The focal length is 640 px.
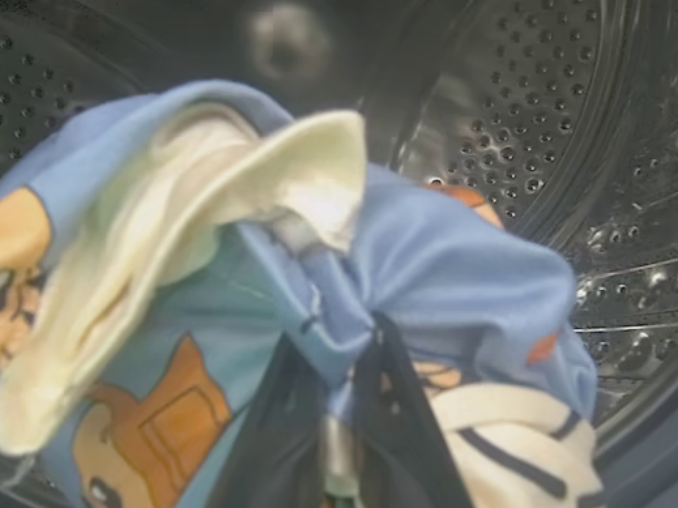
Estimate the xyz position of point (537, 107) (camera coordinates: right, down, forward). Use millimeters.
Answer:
(149, -109, 478)

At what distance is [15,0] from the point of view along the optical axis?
40.4cm

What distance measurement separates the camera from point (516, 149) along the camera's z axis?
0.488 m

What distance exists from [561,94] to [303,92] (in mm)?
192

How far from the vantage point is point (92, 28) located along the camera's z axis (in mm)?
418

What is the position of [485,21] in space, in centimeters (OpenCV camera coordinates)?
(10.3, -16.3, 44.8)

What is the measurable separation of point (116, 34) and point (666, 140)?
1.206ft

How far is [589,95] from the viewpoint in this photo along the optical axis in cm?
47.6

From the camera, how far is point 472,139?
481 millimetres

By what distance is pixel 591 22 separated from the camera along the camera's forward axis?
45.7 cm

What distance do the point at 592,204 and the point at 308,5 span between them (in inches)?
10.02

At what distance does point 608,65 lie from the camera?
1.532 feet

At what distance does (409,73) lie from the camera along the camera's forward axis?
45.4cm

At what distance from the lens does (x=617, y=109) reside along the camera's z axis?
1.533 feet

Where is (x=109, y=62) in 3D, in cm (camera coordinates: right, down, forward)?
(-15.1, -12.6, 42.7)
